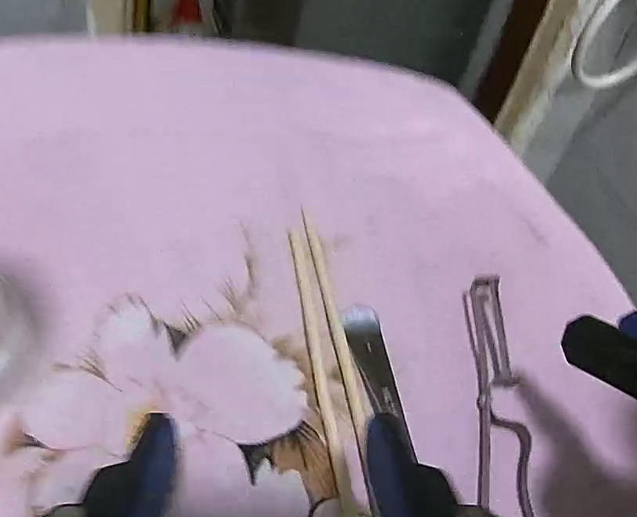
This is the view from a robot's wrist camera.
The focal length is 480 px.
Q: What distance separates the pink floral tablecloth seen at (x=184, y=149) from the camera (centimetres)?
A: Maybe 23.9 cm.
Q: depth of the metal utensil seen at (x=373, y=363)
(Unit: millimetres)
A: 180 mm.
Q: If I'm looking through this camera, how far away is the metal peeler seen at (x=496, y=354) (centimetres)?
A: Roughly 19.6 cm from the viewpoint.
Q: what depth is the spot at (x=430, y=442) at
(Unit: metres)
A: Around 0.161 m.
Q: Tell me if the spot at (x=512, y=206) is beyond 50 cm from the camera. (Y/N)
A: N
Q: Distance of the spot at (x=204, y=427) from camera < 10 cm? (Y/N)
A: N
